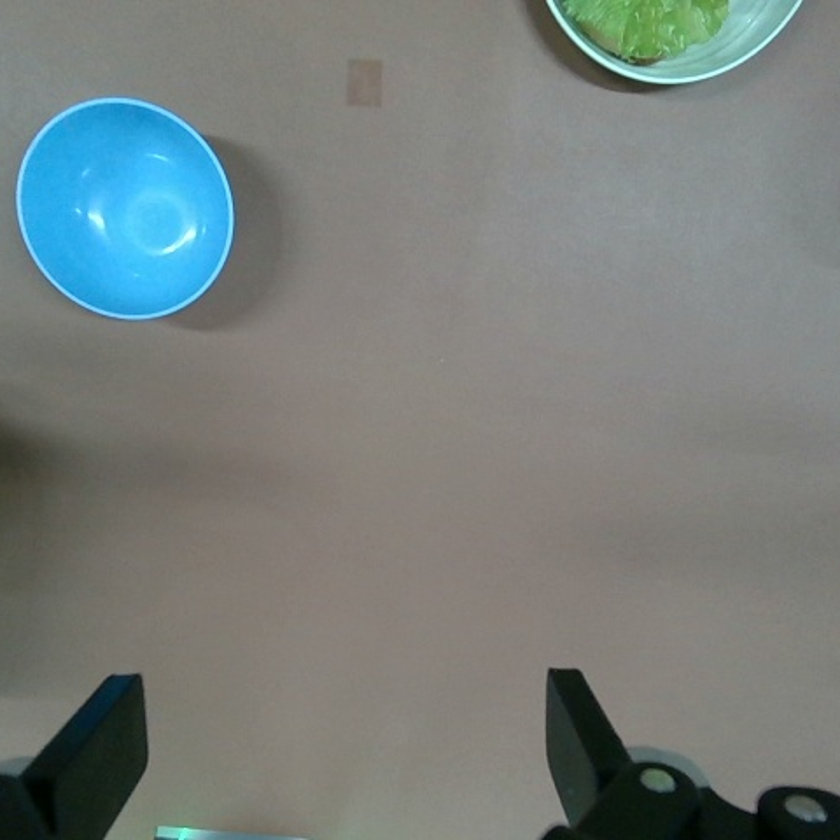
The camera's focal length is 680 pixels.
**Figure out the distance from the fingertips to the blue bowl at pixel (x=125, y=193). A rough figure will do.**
The blue bowl at pixel (x=125, y=193) is 41 centimeters away.

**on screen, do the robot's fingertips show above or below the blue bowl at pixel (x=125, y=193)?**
In the photo, the robot's fingertips are below the blue bowl at pixel (x=125, y=193).

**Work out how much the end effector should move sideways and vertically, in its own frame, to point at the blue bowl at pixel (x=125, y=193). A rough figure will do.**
In the gripper's own frame, pointing the fingers straight at the blue bowl at pixel (x=125, y=193) calls for a shift of 17 centimeters to the left and 20 centimeters up.

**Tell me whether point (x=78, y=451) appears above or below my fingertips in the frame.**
Point (x=78, y=451) appears above the fingertips in the frame.

